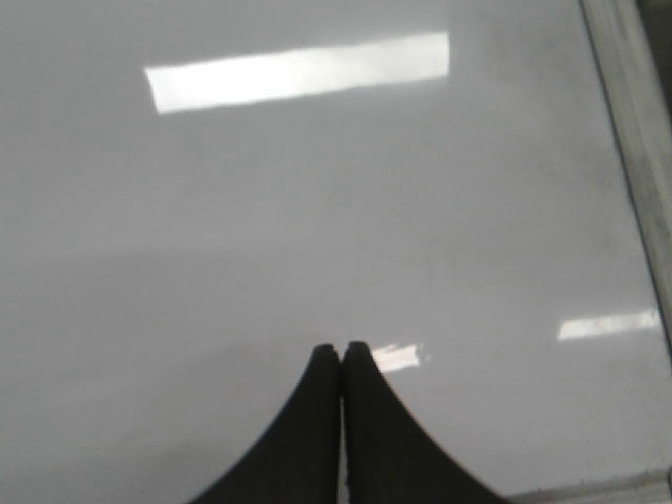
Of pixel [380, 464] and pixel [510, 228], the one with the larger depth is pixel [510, 228].
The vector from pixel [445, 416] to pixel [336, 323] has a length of 49 mm.
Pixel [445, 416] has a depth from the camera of 178 mm.
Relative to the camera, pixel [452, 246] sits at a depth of 188 mm.
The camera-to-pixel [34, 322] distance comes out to 178 mm.
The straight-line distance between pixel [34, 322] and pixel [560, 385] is 184 mm.
